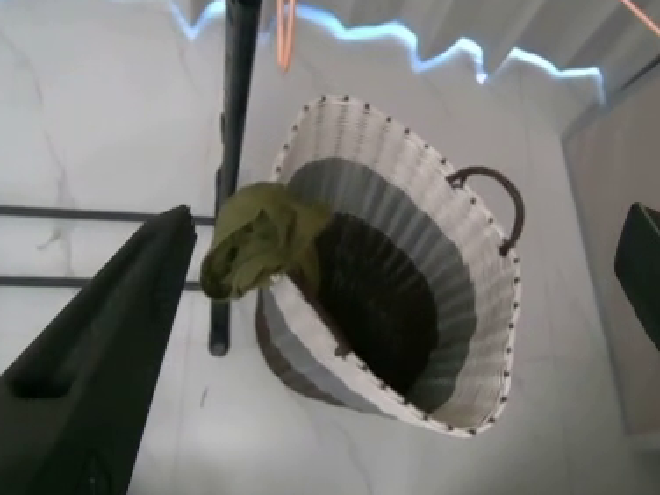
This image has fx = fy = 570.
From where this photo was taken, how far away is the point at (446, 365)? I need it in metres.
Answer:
0.962 metres
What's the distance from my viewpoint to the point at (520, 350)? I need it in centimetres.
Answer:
125.7 centimetres
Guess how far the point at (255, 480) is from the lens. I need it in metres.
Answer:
1.077 metres
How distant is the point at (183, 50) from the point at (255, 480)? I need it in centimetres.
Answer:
96.1 centimetres
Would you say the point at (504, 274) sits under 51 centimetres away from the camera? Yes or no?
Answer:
no
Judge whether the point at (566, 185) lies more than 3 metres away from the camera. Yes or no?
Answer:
no
